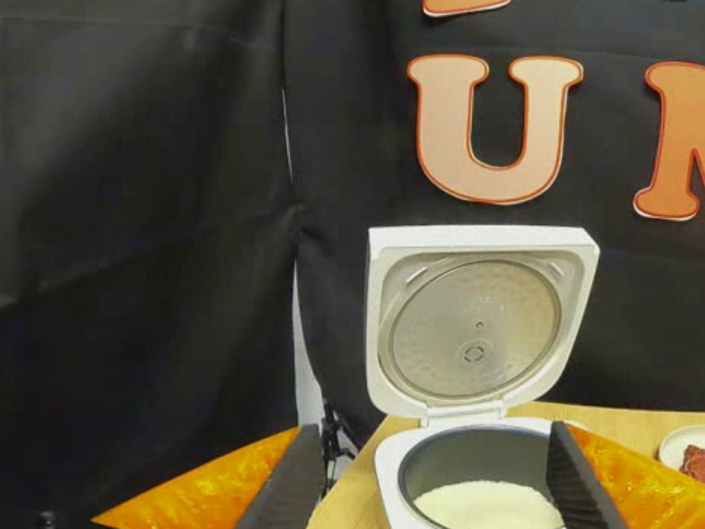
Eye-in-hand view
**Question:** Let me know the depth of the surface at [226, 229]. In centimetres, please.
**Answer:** 83

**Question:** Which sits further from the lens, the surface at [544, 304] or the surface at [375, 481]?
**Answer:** surface at [375, 481]

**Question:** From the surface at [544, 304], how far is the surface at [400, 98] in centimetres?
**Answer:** 56

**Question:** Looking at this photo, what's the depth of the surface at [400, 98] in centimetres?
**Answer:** 80

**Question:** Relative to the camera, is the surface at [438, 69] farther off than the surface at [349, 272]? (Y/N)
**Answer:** N.

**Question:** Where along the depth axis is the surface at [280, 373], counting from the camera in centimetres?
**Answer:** 106

